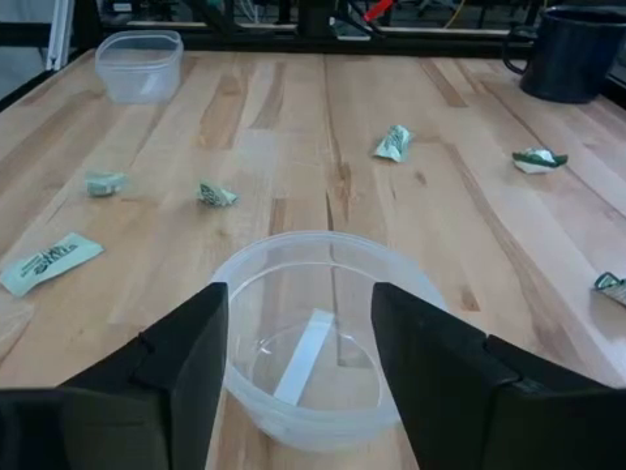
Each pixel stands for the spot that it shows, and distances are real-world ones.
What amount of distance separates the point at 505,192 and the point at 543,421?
1.146 ft

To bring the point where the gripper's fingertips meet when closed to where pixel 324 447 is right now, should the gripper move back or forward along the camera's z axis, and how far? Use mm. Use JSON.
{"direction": "forward", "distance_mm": 73}

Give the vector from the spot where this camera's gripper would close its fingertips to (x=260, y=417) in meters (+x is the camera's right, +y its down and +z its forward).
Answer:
(-0.021, 0.056, 0.063)

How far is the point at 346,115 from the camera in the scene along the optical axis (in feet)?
1.585

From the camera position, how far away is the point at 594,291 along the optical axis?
28.8 cm

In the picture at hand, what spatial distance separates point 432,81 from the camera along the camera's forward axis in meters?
0.584

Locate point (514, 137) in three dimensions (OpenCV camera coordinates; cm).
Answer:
(20.6, -10.0, 45.8)

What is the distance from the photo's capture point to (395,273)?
0.216 meters

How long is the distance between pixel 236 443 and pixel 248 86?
1.488 ft

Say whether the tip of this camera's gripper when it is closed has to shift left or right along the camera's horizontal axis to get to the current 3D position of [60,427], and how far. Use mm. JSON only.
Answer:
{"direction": "left", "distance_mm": 20}

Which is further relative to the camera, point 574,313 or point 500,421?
point 574,313

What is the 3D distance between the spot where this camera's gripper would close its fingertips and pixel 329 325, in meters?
0.139

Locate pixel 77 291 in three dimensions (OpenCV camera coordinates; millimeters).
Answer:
(-148, 36, 252)

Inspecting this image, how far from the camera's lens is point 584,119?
50.6 cm

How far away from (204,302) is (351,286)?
0.511 ft

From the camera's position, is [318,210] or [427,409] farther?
[318,210]

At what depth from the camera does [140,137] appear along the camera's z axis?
0.413 m

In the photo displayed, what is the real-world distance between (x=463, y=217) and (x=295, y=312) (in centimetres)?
16.9

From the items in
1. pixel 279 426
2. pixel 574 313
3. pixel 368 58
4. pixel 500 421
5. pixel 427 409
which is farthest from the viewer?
pixel 368 58

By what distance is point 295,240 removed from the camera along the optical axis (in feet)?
0.735

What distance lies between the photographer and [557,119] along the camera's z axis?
0.503 metres

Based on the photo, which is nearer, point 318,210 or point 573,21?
point 318,210

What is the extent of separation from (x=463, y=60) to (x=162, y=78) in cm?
44.6

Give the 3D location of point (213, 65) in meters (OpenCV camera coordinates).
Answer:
(-0.145, -0.244, 0.599)

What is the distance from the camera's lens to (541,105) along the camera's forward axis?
53.3 cm

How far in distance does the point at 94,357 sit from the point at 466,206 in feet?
0.946

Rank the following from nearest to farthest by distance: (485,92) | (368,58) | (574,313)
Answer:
1. (574,313)
2. (485,92)
3. (368,58)
